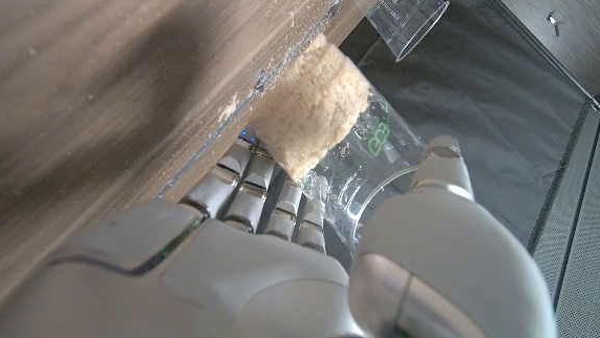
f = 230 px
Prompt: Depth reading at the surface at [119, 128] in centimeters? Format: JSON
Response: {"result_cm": 13.1}

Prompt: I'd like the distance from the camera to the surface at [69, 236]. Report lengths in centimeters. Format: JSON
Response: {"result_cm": 15.6}

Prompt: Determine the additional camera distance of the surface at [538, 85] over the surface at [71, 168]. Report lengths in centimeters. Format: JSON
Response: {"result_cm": 71.1}

